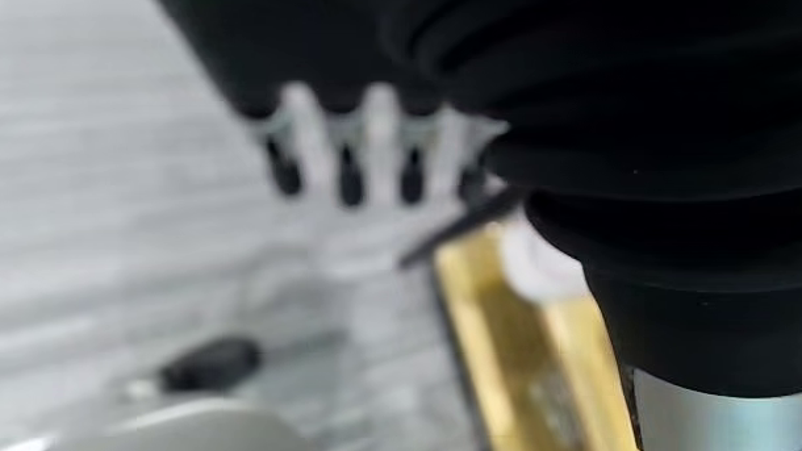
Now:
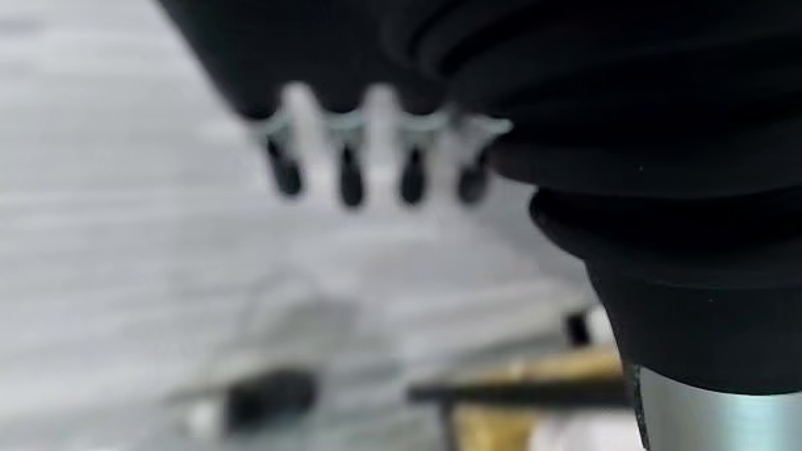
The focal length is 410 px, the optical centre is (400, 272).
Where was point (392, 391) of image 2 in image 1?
[380, 260]
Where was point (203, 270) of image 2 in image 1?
[193, 163]
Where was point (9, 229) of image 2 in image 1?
[1, 134]
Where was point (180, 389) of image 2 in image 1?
[192, 268]
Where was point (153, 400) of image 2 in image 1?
[168, 278]
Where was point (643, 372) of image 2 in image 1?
on the gripper
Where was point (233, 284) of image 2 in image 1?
[223, 175]
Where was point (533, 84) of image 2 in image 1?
on the gripper
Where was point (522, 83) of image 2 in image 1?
on the gripper
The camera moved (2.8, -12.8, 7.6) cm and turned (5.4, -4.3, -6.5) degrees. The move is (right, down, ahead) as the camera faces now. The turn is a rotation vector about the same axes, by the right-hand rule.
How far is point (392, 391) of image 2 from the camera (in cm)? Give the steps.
Same point in image 1: (380, 260)
Lens distortion: small
Without the rotation = (380, 260) rotated by (-5.4, 4.3, 6.5) degrees = (410, 298)
Shift in y = 298 − 391 = -93 px
Pixels from centre = 298 − 272 = 26 px
Depth = (focal length × move down − pixels from centre × move ahead) / shift = (410 × (-12.8) − 26 × 7.6) / (-93) = (-5248 − 197.6) / (-93) = -5445.6 / (-93) = 58.6 cm
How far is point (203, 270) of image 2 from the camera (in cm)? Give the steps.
Same point in image 1: (193, 163)
Lens distortion: small
Without the rotation = (193, 163) rotated by (-5.4, 4.3, 6.5) degrees = (245, 187)
Shift in y = 187 − 270 = -83 px
Pixels from centre = 187 − 272 = -85 px
Depth = (focal length × move down − pixels from centre × move ahead) / shift = (410 × (-12.8) − (-85) × 7.6) / (-83) = (-5248 − (-646)) / (-83) = -4602 / (-83) = 55.4 cm
